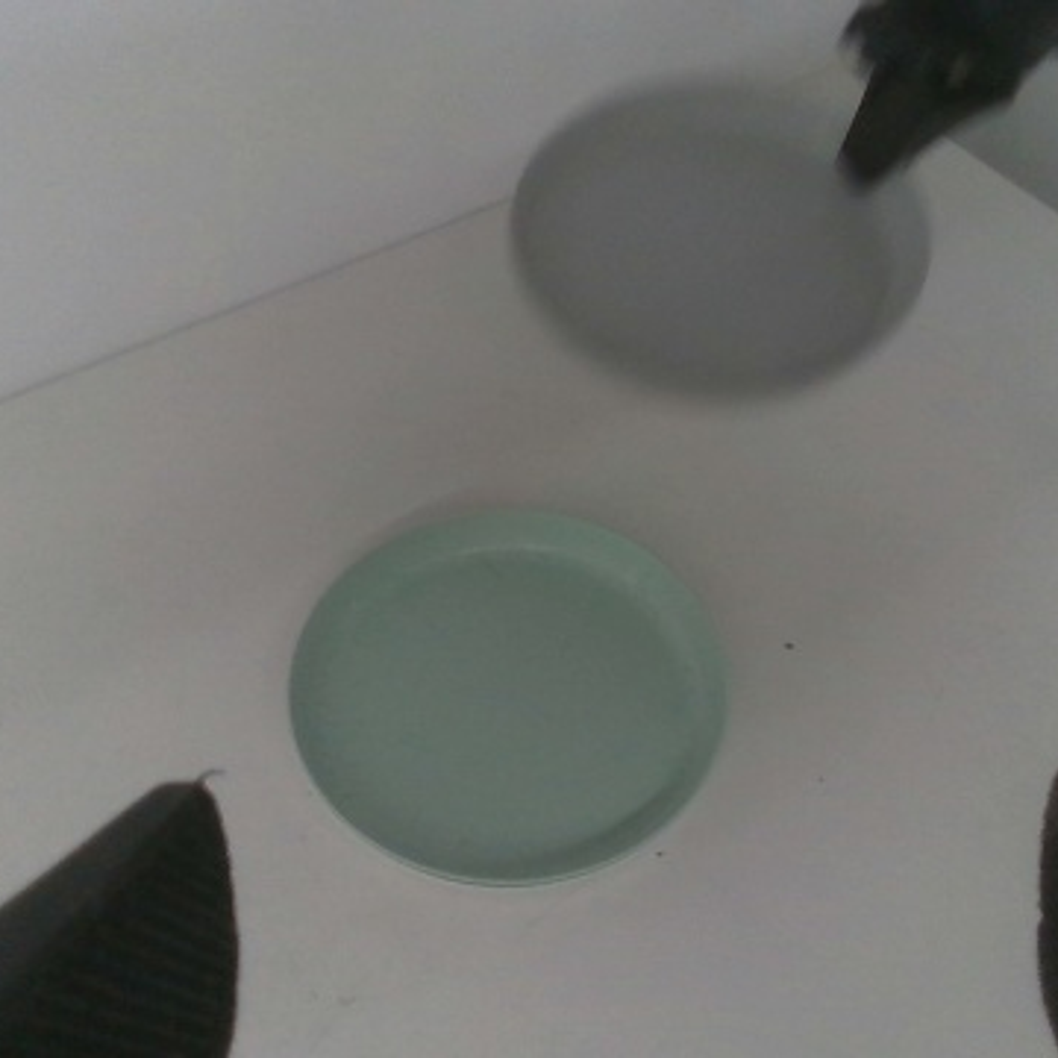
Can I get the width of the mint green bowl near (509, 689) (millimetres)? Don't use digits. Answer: one hundred eighty-five millimetres
